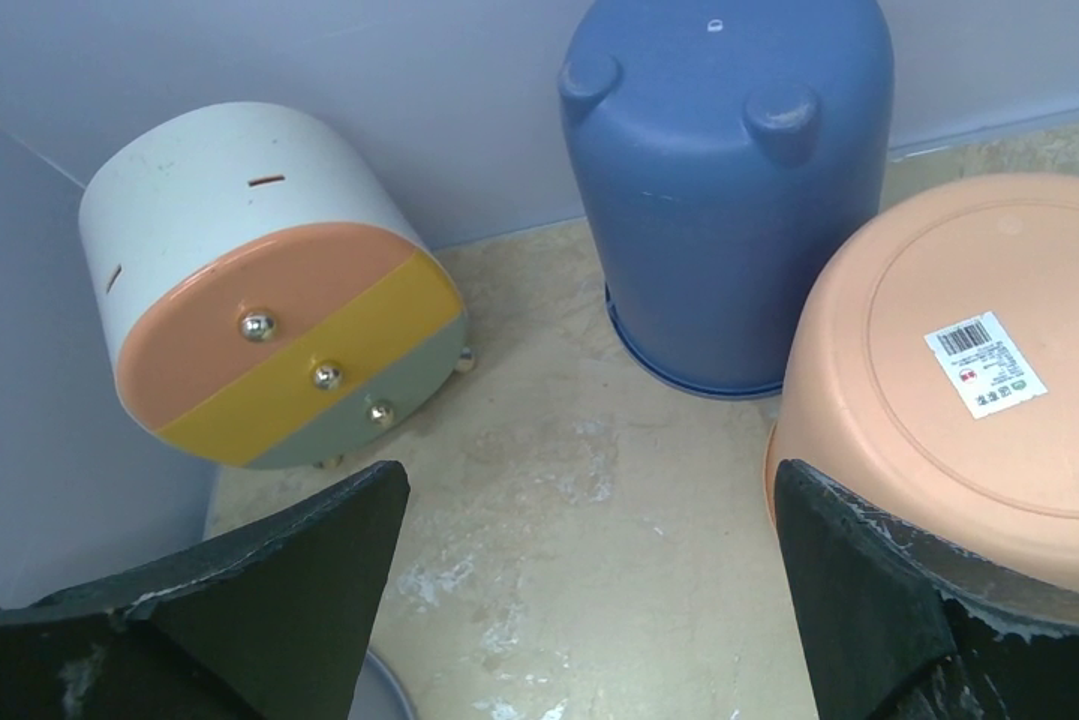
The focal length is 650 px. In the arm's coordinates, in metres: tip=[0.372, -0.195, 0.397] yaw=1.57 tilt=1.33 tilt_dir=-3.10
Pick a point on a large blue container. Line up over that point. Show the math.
Large blue container: at (729, 93)
Going straight down, the gripper lands at: (711, 633)
Offset right in the image: about 0.045 m
Offset up in the image: about 0.236 m
Image right, in the arm's axes = (cos(yaw), sin(yaw)) = (cos(1.57), sin(1.57)) = (0.001, 1.000)
Image up, in the arm's axes = (-sin(yaw), cos(yaw)) = (-1.000, 0.001)
Move = offset right * image right + offset up * image up = 0.045 * (0.001, 1.000) + 0.236 * (-1.000, 0.001) = (-0.236, 0.045) m
New position = tip + move = (0.372, -0.195) + (-0.236, 0.045) = (0.136, -0.150) m
Distance to move = sqrt((-0.236)^2 + 0.045^2) = 0.240 m
Already lined up (within 0.02 m)? 0.240 >= 0.02, so no
